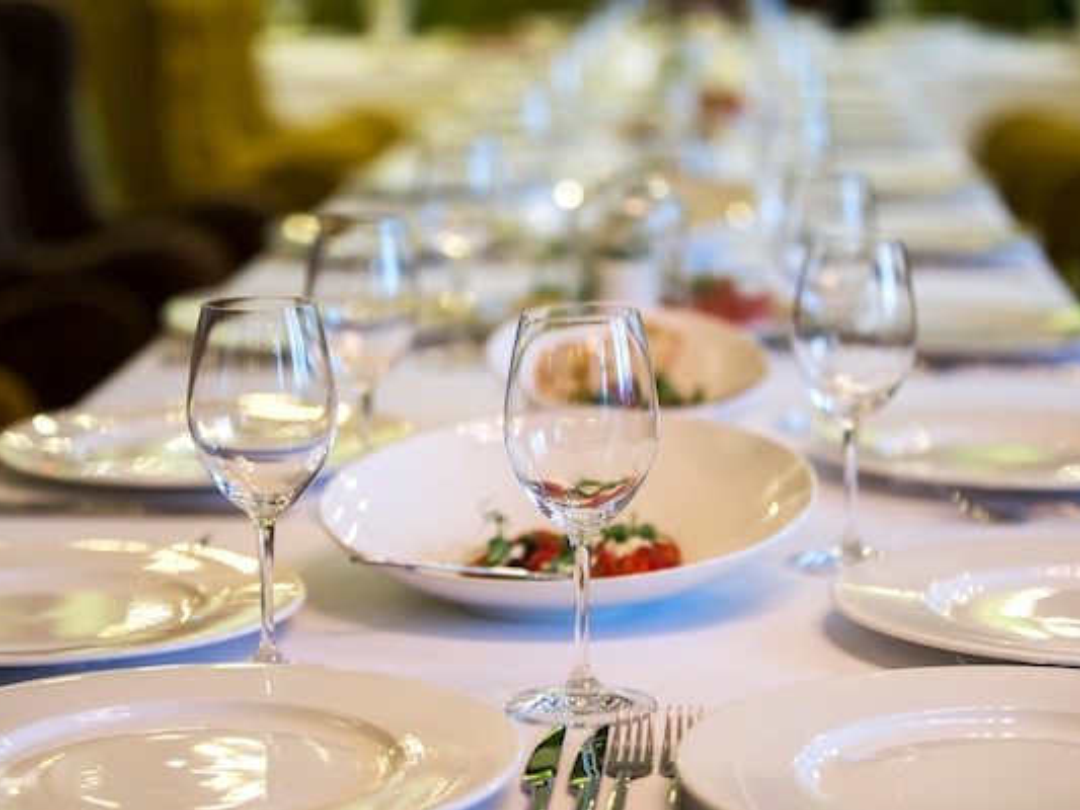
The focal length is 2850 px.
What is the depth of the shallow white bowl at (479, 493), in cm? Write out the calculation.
Edges: (319, 512), (809, 512)
True span ≈ 30.6 cm
Span in pixels = 809 − 319 = 490 px
Distance = focal length × true span ÷ span in pixels = 2850 × 30.6 ÷ 490 = 178.0 cm
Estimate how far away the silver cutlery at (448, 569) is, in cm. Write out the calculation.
Edges: (352, 562), (571, 578)
True span ≈ 12.2 cm
Span in pixels = √((571 − 352)² + (578 − 562)²) = 220 px
Distance = focal length × true span ÷ span in pixels = 2850 × 12.2 ÷ 220 = 158.0 cm
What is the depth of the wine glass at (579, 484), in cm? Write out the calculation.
Edges: (582, 303), (582, 726)
True span ≈ 21.2 cm
Span in pixels = 726 − 303 = 423 px
Distance = focal length × true span ÷ span in pixels = 2850 × 21.2 ÷ 423 = 142.8 cm
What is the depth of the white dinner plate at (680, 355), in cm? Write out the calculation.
Edges: (496, 329), (767, 375)
True span ≈ 22.3 cm
Span in pixels = √((767 − 496)² + (375 − 329)²) = 275 px
Distance = focal length × true span ÷ span in pixels = 2850 × 22.3 ÷ 275 = 231.1 cm
